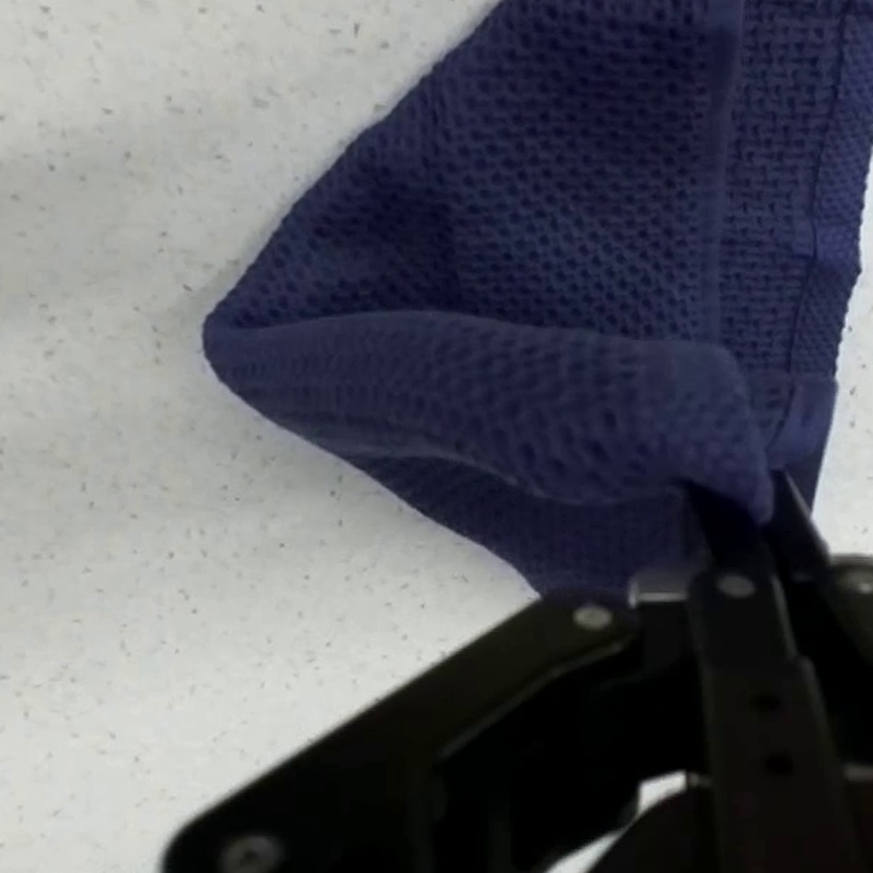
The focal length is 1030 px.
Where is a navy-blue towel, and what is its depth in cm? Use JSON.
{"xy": [509, 213], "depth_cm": 28.9}
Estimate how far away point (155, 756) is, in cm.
40.2
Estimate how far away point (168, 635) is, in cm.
37.2
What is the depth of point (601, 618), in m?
0.12
